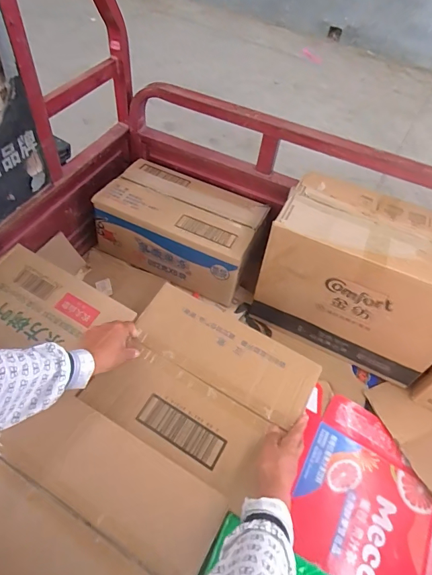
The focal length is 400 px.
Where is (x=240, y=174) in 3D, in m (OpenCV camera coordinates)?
(0.068, -0.314, 1.070)

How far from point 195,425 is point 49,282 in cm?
41.1

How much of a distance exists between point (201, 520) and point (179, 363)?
0.856ft

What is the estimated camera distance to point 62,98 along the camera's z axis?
853mm

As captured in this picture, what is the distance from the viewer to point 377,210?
0.858 meters

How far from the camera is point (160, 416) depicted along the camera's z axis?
0.698m

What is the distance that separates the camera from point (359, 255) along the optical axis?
2.521 feet

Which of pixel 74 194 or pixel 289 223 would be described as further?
pixel 74 194

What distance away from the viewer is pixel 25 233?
92.0cm

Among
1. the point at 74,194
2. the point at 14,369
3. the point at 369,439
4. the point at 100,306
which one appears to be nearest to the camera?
the point at 14,369

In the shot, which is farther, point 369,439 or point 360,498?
point 369,439

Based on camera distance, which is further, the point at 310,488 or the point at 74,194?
the point at 74,194

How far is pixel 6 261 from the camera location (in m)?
0.829

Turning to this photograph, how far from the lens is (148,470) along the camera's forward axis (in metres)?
0.606

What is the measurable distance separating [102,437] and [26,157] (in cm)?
59.8

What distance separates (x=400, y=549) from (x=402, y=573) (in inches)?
1.50

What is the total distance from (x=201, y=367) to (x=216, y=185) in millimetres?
587

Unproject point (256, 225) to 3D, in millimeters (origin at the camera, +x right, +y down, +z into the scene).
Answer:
(104, -163, 1013)

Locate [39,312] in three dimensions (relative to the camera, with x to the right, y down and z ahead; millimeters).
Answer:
(-347, 49, 771)

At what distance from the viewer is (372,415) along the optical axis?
0.951m

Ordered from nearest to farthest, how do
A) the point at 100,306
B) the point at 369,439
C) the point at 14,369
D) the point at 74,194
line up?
the point at 14,369
the point at 100,306
the point at 369,439
the point at 74,194

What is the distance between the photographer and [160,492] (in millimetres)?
588

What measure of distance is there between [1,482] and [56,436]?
8.7cm
